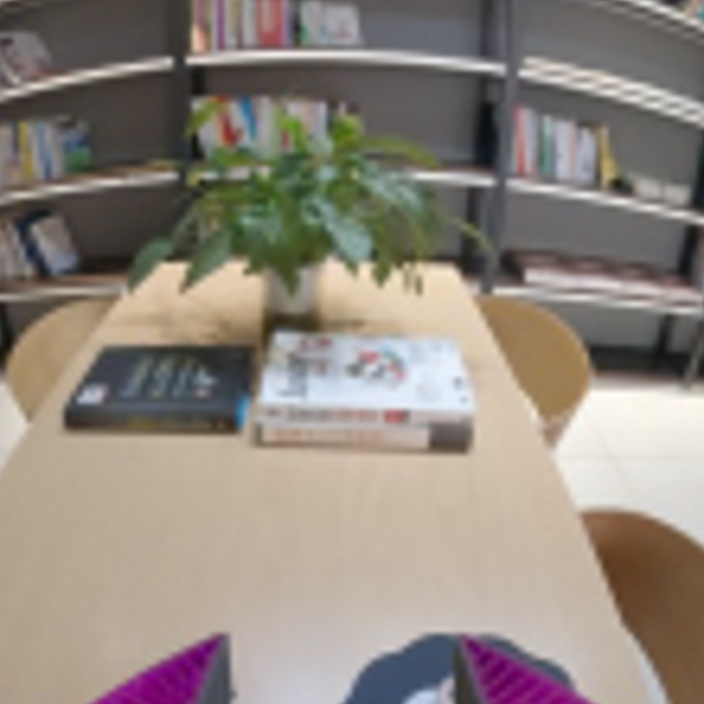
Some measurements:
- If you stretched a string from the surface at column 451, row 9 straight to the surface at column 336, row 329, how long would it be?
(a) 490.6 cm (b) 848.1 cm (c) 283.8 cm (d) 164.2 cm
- d
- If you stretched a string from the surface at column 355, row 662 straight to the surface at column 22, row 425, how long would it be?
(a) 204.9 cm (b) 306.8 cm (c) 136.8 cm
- a
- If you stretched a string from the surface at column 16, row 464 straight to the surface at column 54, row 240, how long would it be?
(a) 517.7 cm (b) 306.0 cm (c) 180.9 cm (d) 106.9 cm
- c
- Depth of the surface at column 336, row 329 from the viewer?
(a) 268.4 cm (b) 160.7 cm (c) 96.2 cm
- c
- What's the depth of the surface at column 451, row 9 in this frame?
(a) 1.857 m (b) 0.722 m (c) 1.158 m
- a
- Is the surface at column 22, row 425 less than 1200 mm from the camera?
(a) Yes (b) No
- b
